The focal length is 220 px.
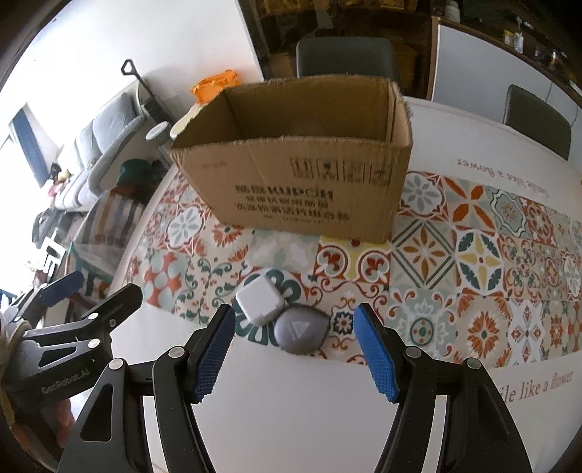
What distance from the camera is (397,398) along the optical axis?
5.8 centimetres

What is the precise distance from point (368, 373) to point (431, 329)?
0.283 ft

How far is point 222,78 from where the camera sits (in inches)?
44.23

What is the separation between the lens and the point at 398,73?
0.572 meters

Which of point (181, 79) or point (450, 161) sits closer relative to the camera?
point (450, 161)

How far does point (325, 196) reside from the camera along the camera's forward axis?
0.678 ft

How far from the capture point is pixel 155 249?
33.9 cm

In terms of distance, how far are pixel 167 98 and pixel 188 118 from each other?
26.22 inches

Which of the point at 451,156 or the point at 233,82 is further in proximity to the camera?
the point at 233,82

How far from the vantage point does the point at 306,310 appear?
0.730 ft

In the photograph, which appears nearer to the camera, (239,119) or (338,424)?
(338,424)

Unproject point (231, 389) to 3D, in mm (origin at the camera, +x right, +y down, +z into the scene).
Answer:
(-73, 162, 219)

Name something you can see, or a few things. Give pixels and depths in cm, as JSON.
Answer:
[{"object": "tiled mat", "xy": [473, 262], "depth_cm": 22.7}, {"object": "white cube-shaped charger", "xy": [259, 301], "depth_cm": 23.2}, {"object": "grey rounded case", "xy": [299, 333], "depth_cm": 21.1}, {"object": "open cardboard box", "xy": [301, 170], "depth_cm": 18.2}]

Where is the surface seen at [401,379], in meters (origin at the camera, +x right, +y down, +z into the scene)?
(0.037, 0.045, 0.063)

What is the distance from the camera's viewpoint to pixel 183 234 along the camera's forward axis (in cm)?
34.0

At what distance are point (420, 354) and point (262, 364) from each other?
7.86 inches

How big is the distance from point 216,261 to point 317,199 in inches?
6.70

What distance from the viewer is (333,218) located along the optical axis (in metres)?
0.237
